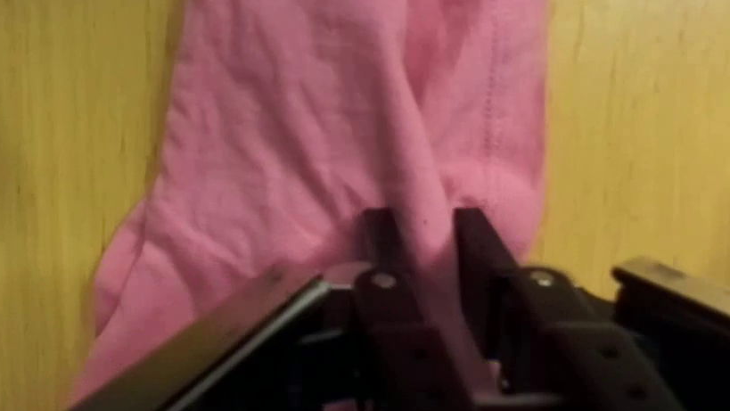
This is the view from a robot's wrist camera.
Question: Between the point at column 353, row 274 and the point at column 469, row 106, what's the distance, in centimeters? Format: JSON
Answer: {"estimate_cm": 6.6}

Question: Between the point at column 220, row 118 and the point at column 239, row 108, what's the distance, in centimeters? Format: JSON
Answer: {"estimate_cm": 0.7}

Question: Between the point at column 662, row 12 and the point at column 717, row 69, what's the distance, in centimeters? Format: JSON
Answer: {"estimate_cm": 2.3}

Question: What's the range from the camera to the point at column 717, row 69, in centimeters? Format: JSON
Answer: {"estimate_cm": 20.2}

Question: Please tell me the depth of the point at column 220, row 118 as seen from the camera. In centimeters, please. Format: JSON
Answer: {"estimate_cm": 19.5}

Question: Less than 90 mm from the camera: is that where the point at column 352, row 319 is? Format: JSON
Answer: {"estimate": false}

